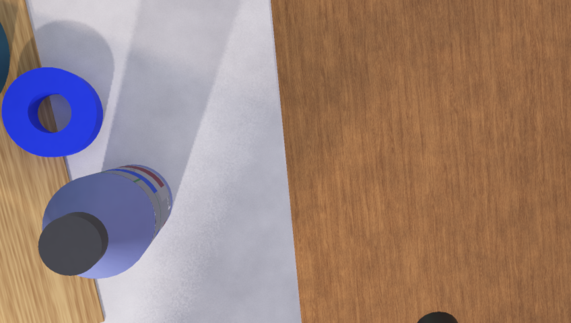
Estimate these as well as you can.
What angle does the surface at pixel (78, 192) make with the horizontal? 60 deg
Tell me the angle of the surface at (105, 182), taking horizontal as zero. 60 deg
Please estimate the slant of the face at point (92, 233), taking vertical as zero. 90 deg
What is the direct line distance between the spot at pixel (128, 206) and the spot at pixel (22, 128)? 5.9 in
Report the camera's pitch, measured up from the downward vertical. 8 deg
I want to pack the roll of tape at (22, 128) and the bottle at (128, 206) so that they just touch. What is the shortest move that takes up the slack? 1.1 in
